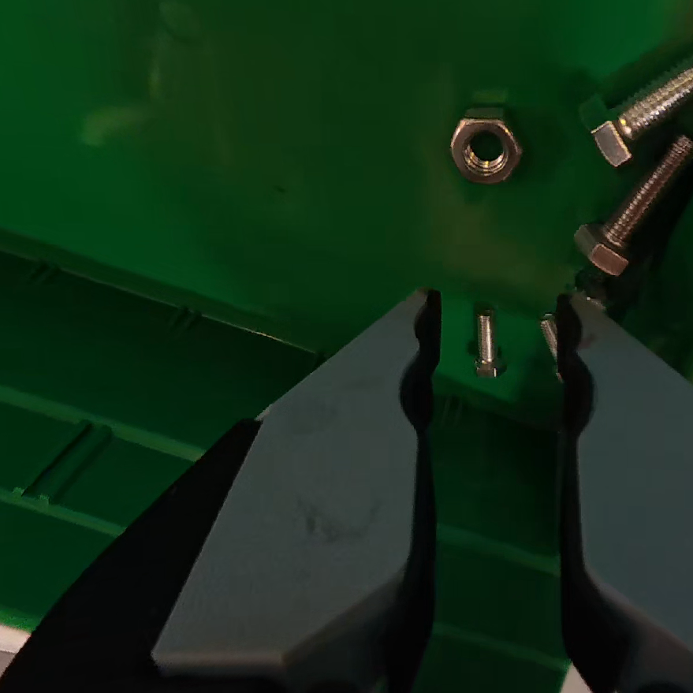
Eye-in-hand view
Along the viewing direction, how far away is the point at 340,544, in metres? 0.077
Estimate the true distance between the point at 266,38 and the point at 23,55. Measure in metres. 0.068
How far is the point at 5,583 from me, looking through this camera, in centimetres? 16.7
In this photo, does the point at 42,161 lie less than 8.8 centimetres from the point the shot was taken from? No
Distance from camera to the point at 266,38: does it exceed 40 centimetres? No
